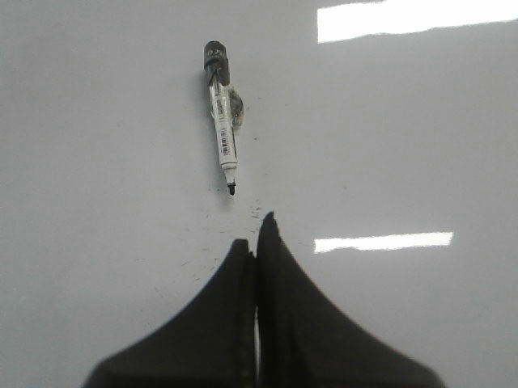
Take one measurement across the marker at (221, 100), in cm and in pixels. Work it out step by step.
Physical span ≈ 12.5 cm
Edge pixels: (212, 41), (235, 186)
Span in pixels = √((235 − 212)² + (186 − 41)²) = 147 px
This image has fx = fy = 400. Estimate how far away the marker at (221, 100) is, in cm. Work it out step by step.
Distance from the camera = focal length × physical span ÷ span in pixels = 400 × 12.5 ÷ 147 = 34.0 cm
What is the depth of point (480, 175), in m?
0.334
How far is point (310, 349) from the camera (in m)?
0.065
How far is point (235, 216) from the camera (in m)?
0.342
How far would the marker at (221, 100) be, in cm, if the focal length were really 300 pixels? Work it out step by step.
Distance from the camera = focal length × physical span ÷ span in pixels = 300 × 12.5 ÷ 147 = 25.5 cm
